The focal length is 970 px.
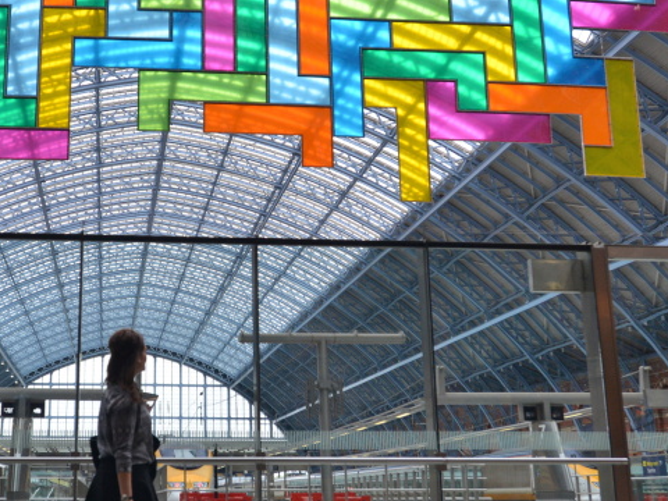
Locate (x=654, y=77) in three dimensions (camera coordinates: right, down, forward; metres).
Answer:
(8.85, -4.82, 28.02)

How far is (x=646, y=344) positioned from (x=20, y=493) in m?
6.14

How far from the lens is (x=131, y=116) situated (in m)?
36.3

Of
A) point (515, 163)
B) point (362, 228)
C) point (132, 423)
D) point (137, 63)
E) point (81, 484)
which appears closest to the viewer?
point (132, 423)

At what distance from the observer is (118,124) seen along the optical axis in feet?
114

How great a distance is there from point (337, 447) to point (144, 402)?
8.83ft

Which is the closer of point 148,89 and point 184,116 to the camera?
point 148,89

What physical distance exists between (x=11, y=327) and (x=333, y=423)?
2790 mm

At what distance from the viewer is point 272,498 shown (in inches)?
301

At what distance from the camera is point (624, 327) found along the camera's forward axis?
30.9 ft

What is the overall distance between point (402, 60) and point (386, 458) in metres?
4.81

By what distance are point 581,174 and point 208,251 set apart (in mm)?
23963

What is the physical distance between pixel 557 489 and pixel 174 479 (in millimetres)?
3031

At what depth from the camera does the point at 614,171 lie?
11.0m

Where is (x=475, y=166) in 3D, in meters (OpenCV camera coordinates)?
(4.60, -2.78, 32.63)

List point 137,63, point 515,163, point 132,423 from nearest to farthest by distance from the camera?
point 132,423, point 137,63, point 515,163

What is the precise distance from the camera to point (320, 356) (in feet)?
26.2

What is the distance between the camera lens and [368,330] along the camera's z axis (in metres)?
7.97

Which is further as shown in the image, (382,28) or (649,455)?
(382,28)

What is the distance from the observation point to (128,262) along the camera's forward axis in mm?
8014

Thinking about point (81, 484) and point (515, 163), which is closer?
point (81, 484)

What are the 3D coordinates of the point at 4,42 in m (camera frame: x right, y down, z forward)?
(-3.45, -2.19, 9.93)

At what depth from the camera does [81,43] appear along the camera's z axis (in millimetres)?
10081
